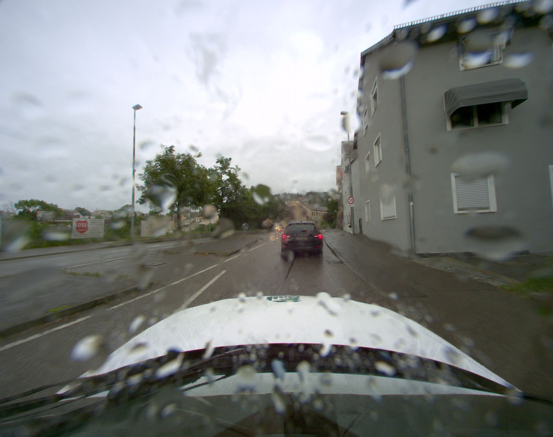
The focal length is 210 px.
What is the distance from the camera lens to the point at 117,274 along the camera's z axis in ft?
16.9

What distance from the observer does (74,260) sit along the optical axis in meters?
7.90

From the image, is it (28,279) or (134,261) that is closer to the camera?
(28,279)

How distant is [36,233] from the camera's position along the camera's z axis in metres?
13.8

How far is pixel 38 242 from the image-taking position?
43.7 ft

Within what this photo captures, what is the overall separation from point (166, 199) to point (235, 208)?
505 inches

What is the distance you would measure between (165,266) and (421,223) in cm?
854

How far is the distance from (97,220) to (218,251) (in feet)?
48.1

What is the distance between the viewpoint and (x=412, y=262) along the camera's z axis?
6320mm

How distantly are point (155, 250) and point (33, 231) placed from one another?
10.6 metres

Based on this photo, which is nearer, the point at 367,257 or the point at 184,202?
the point at 367,257

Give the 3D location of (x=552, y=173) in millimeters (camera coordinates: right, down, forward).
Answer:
(8334, -1322, 6332)

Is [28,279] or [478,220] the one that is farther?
[478,220]

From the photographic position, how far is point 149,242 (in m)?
14.7

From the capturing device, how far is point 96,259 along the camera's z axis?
814 centimetres

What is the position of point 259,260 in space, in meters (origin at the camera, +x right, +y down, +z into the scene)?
(-0.77, 1.56, 7.67)

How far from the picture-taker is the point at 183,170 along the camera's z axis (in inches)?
703

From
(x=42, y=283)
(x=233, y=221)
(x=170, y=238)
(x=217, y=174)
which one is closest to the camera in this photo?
(x=42, y=283)

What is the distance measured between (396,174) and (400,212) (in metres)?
1.42

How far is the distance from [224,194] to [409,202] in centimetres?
2437

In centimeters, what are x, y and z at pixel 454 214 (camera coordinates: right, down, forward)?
(572, -7, 679)

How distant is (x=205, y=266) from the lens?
6587 millimetres

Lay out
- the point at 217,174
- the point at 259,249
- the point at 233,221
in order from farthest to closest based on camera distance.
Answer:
the point at 233,221 > the point at 217,174 > the point at 259,249
